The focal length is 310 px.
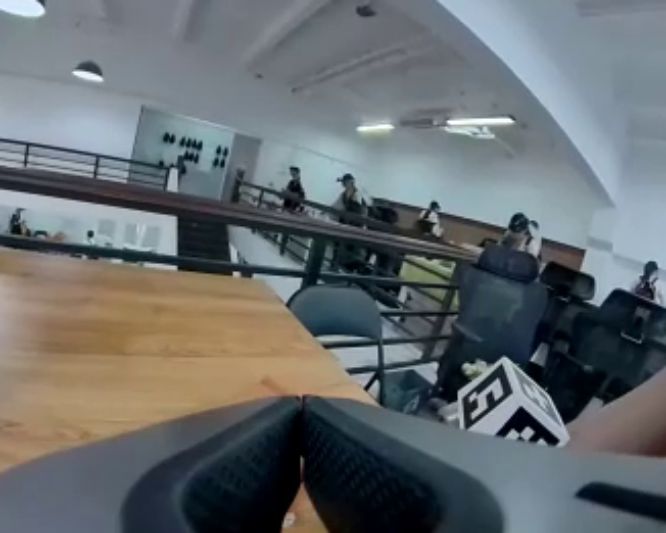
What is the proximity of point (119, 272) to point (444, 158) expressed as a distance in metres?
6.309

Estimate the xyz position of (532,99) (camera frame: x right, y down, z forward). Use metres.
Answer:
(1.539, -1.239, 1.968)

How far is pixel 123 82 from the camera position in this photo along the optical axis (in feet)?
14.357

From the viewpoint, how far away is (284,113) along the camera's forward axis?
19.405 ft

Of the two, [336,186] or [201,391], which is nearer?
[201,391]

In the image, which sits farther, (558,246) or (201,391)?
(558,246)

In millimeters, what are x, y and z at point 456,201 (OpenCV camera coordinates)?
(2417, -1248, 5772)

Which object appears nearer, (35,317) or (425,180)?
(35,317)

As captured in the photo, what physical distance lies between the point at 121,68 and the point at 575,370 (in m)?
7.294

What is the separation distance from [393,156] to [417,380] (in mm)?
5618

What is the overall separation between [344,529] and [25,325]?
674 millimetres

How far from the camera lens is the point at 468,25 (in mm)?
1405

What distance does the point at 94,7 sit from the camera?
10.732 feet

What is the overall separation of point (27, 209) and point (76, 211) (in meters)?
0.843

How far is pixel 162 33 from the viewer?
4.360 m

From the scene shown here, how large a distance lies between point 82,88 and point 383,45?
17.979ft

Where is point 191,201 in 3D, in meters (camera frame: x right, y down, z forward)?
(-0.500, -0.230, 1.001)

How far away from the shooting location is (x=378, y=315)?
1350mm

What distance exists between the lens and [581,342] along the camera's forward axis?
1498 mm

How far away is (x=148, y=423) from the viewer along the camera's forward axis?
1.223 feet

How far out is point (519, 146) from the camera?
5217mm

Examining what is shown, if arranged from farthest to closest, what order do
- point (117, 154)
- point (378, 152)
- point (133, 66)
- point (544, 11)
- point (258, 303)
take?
point (378, 152)
point (117, 154)
point (133, 66)
point (544, 11)
point (258, 303)

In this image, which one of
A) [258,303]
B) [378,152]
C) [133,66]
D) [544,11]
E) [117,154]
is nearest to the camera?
[258,303]
